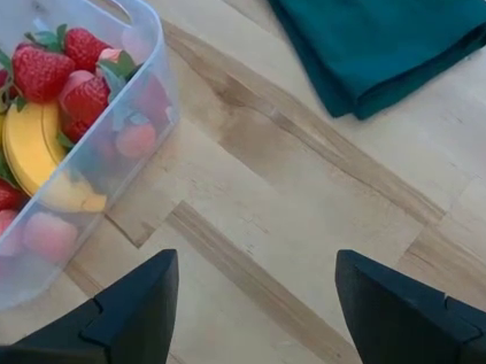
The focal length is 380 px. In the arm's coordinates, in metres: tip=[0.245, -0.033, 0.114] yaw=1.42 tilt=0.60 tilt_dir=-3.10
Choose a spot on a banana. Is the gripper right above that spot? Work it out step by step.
Banana: pixel (36, 142)
Spot straight below the gripper: (277, 279)
Gap right in the image ≈ -0.145 m
Gap up in the image ≈ 0.082 m
Image right, in the arm's axes = (cos(yaw), sin(yaw)) = (cos(1.42), sin(1.42)) = (0.150, 0.989)
Image up, in the arm's axes = (-sin(yaw), cos(yaw)) = (-0.989, 0.150)
Move = gap right × image right + gap up × image up = -0.145 × (0.150, 0.989) + 0.082 × (-0.989, 0.150) = (-0.103, -0.131) m
Target = tip + move = (0.245, -0.033) + (-0.103, -0.131) = (0.142, -0.164) m
Distance to move = √((-0.103)² + (-0.131)²) = 0.167 m
Lined up (within 0.02 m)? 0.167 ≥ 0.02, so no
